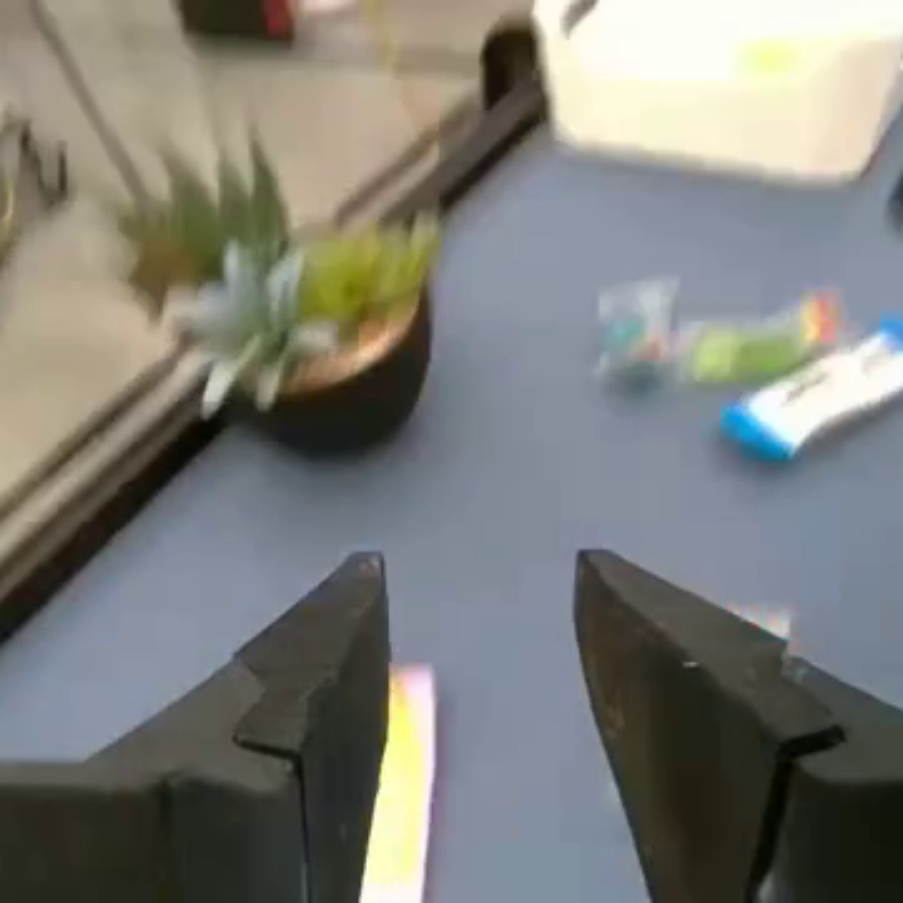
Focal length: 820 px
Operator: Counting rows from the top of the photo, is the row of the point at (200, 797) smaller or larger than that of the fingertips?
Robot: larger
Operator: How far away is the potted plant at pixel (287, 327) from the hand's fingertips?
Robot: 18.9 centimeters
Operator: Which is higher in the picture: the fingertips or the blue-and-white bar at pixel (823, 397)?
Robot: the blue-and-white bar at pixel (823, 397)
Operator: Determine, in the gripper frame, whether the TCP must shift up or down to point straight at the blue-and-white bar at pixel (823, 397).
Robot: down
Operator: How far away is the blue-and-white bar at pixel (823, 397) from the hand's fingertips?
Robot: 25.1 centimeters
